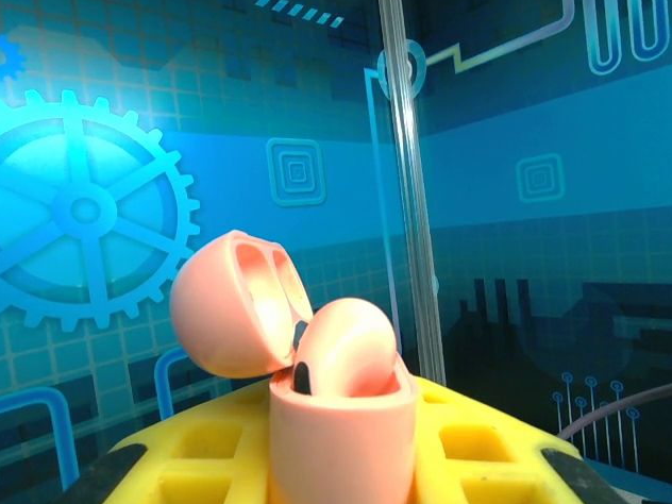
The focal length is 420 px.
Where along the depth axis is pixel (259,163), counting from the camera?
66.7 cm

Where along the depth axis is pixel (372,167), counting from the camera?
83.2 cm

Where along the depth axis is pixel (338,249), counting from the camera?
76.7 cm

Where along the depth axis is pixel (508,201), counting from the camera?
74.2 cm

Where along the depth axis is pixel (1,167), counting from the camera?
45.3 cm

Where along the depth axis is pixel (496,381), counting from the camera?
80.6 cm

